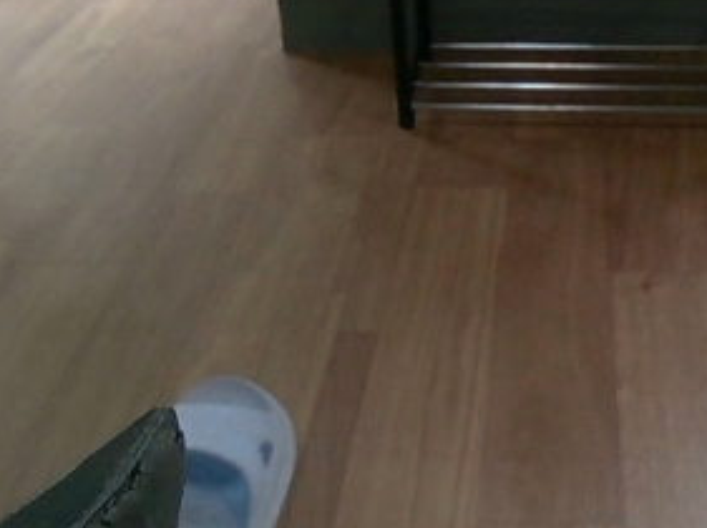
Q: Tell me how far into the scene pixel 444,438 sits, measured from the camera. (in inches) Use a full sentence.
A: The camera sees pixel 444,438 at a depth of 31.5 in.
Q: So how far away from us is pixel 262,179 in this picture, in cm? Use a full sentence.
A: Pixel 262,179 has a depth from the camera of 118.0 cm.
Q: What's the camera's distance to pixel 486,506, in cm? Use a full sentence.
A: Measured from the camera, pixel 486,506 is 74.2 cm away.
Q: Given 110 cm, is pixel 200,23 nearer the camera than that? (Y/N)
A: N
